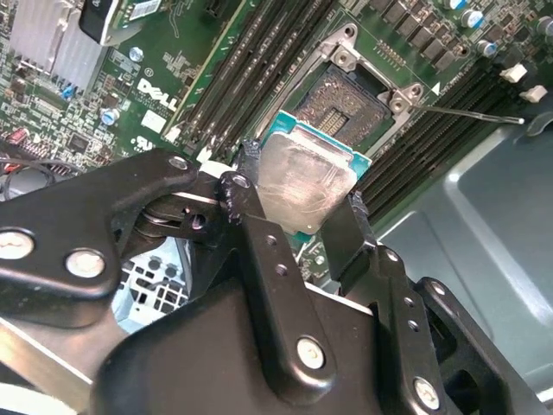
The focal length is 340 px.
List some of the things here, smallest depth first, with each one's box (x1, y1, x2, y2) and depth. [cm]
- blue capacitor: [461, 10, 484, 29]; 18.1 cm
- silver heat sink: [10, 0, 106, 91]; 18.6 cm
- white plastic connector: [499, 63, 528, 83]; 18.7 cm
- black memory slot: [188, 0, 285, 130]; 18.7 cm
- black memory slot: [212, 0, 310, 137]; 18.9 cm
- blue capacitor: [477, 40, 498, 58]; 19.0 cm
- black memory slot: [216, 0, 334, 156]; 19.1 cm
- white plastic connector: [519, 85, 548, 104]; 19.4 cm
- green motherboard: [0, 0, 553, 169]; 20.1 cm
- white plastic connector: [164, 126, 181, 144]; 20.7 cm
- metal CPU socket: [293, 67, 390, 146]; 21.2 cm
- blue capacitor: [100, 109, 120, 126]; 21.5 cm
- white plastic connector: [196, 146, 213, 163]; 21.9 cm
- black memory slot: [358, 67, 512, 223]; 23.5 cm

